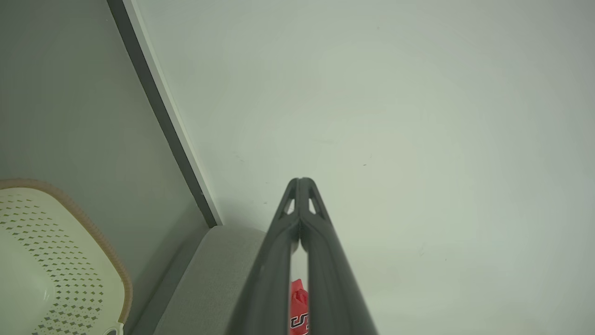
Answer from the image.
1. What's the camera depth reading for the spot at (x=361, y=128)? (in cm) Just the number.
59.8
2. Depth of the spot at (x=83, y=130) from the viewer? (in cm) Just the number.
44.8
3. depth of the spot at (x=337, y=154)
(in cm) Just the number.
65.3
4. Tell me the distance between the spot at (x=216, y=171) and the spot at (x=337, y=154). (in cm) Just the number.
37.8
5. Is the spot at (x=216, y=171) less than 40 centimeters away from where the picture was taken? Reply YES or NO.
NO
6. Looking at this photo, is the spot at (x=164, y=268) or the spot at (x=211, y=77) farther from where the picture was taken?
spot at (x=164, y=268)
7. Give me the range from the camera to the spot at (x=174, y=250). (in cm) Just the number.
70.5
